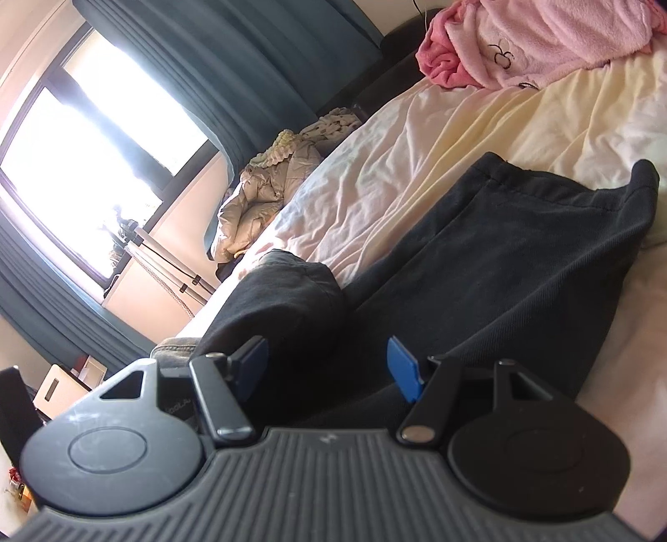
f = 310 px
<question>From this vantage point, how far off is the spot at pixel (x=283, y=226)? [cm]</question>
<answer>56.6 cm</answer>
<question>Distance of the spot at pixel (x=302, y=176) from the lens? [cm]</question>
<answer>112.7 cm</answer>
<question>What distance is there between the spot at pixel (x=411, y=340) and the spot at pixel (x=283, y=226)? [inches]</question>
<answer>15.8 in</answer>
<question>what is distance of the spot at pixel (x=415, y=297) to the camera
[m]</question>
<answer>0.239 m</answer>
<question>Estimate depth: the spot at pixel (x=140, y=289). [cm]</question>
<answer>165.4 cm</answer>
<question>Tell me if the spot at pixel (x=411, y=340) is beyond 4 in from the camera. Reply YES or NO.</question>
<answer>YES</answer>
